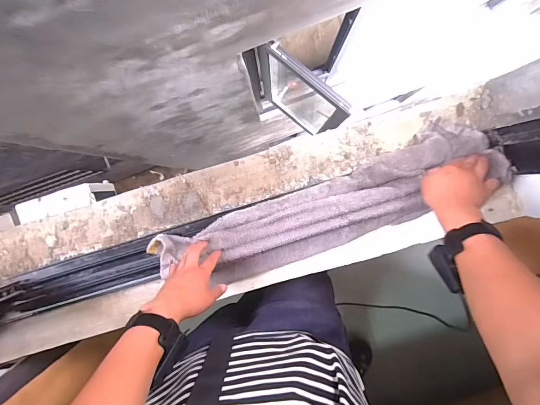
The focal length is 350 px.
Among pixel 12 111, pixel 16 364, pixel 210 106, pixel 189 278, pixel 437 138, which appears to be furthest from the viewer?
pixel 210 106

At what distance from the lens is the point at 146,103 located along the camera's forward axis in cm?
166.2

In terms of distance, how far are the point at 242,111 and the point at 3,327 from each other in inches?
79.75

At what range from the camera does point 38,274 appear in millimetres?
657

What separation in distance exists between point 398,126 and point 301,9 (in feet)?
2.91

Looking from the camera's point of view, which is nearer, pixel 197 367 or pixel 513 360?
pixel 513 360

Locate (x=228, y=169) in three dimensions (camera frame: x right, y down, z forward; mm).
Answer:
(-78, -63, 660)

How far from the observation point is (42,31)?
0.91 m

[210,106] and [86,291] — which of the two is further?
[210,106]

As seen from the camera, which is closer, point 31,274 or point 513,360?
point 513,360

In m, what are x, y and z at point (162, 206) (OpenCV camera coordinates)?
(-0.203, 0.008, 0.662)

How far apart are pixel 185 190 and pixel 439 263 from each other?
0.45 metres

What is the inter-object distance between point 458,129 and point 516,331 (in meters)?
0.40

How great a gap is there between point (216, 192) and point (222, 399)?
1.213 ft

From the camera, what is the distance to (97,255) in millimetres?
652

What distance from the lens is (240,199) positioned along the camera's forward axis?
2.175 ft

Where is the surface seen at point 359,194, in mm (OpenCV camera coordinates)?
(154, -14, 600)

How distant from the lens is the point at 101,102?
1.45m

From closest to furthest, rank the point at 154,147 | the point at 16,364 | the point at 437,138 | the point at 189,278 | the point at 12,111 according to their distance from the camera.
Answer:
the point at 189,278 → the point at 437,138 → the point at 16,364 → the point at 12,111 → the point at 154,147

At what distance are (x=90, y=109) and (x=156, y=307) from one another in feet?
4.18

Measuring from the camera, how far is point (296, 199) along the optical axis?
61.9 cm

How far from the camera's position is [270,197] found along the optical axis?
0.65 m

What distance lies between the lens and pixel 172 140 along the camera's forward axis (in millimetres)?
2585
